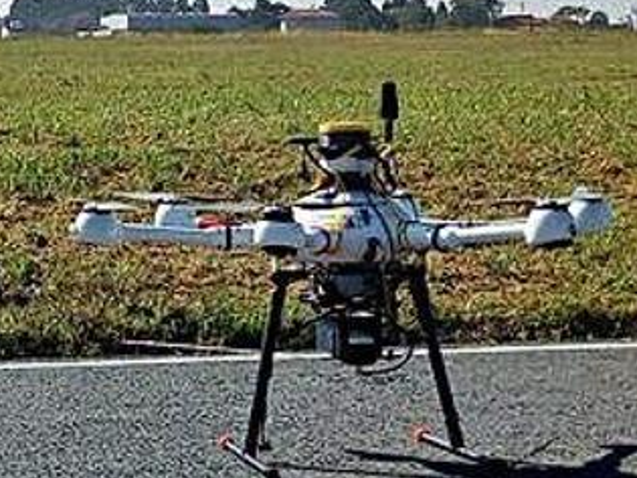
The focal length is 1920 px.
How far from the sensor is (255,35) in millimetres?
57399

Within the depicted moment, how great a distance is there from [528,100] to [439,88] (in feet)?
12.1

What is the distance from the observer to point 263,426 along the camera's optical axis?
5930 mm

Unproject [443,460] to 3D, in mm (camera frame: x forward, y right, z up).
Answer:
(5744, 366, -650)

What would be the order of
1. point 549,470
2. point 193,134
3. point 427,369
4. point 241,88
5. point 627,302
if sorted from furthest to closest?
point 241,88 → point 193,134 → point 627,302 → point 427,369 → point 549,470

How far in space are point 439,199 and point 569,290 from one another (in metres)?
3.64

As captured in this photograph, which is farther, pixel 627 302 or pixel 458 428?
pixel 627 302

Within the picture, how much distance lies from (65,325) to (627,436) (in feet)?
9.57

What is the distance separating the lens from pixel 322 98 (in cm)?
2372

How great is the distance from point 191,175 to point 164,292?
4764 mm

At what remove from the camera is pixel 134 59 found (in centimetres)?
3978

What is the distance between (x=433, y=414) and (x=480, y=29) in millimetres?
55579

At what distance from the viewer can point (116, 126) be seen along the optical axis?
17.8m

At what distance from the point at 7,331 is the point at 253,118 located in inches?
447

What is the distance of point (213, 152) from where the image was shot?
49.3 feet

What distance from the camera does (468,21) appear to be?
213 ft

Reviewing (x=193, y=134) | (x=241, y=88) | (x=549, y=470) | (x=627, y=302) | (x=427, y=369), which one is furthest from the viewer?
(x=241, y=88)

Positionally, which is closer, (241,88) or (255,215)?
(255,215)

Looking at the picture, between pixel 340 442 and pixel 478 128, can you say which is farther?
pixel 478 128

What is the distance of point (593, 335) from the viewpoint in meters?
8.30

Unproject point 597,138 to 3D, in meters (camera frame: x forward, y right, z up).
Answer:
(15.90, 2.27, 0.82)

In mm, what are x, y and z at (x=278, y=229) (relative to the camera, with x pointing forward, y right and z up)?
(5207, -110, 25)

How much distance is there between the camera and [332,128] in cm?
546
